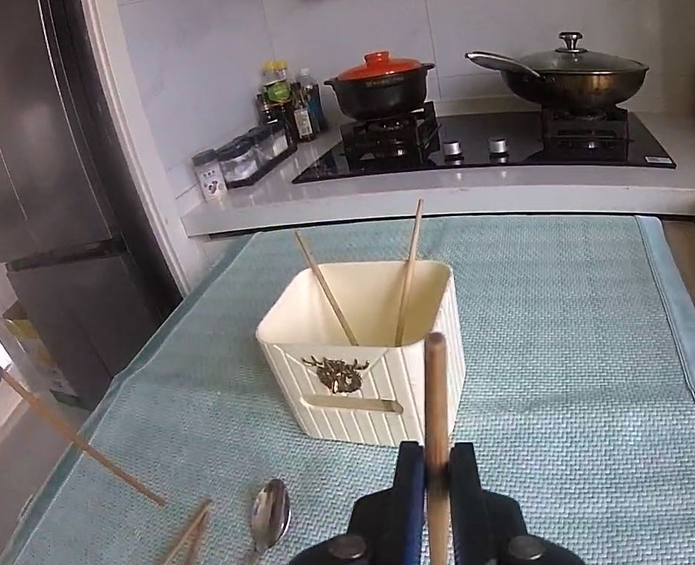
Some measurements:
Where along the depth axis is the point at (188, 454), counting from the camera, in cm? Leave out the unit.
48.3
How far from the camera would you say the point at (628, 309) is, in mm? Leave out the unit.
491
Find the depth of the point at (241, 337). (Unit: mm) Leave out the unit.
649
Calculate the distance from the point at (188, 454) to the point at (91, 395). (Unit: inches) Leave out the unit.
58.9
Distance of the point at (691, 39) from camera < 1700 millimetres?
Yes.
